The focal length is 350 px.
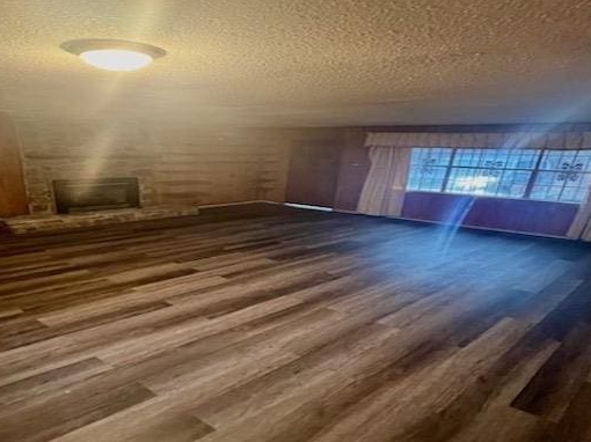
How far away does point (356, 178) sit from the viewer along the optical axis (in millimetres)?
7379

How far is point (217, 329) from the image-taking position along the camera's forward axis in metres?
2.47

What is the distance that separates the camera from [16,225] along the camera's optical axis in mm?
4970

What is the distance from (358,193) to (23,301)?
5.80 metres

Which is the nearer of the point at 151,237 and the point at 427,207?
the point at 151,237

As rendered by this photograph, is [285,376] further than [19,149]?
No

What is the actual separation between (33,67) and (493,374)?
3.42m

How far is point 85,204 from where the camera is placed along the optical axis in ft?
20.0

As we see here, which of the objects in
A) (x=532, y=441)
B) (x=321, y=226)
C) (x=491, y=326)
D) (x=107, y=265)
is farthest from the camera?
(x=321, y=226)

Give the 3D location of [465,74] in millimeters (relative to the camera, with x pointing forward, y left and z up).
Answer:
(2134, -1104, 953)

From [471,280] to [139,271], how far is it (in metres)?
3.32

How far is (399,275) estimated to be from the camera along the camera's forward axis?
3.62 m

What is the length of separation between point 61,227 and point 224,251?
8.81 ft

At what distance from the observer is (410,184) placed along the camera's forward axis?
6.83 meters

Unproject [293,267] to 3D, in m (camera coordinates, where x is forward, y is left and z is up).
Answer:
(3.80, 0.01, -0.50)

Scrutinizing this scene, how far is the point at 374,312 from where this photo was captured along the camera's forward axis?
2.77 meters

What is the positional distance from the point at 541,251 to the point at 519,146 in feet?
5.96

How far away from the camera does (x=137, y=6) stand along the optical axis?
49.3 inches

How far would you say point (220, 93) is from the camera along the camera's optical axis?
323 cm

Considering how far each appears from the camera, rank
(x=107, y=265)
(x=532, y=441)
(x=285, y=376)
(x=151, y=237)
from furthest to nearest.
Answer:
(x=151, y=237) > (x=107, y=265) > (x=285, y=376) > (x=532, y=441)

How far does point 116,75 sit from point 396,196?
540 cm

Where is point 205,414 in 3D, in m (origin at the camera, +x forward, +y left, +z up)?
(1.70, 0.41, -0.89)

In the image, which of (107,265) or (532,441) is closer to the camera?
(532,441)
